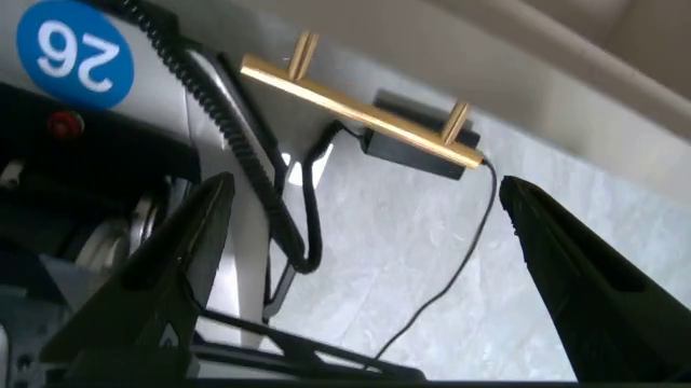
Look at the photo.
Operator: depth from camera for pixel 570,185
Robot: I'd say 30.2 inches.
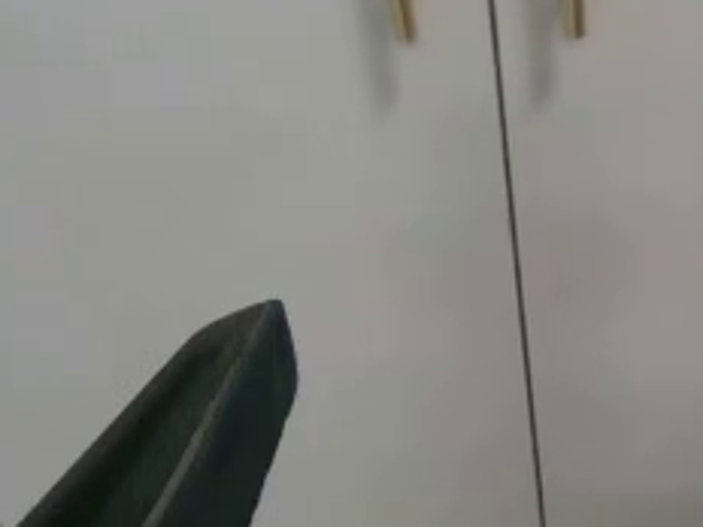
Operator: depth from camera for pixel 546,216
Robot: I'd say 21.3 inches.
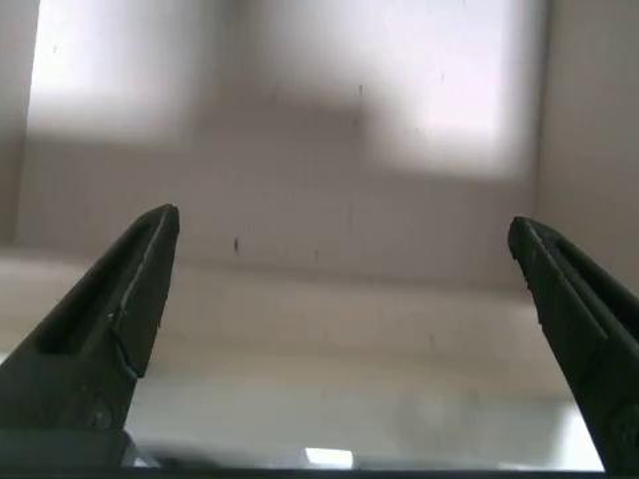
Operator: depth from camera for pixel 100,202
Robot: I'd say 10.7 inches.
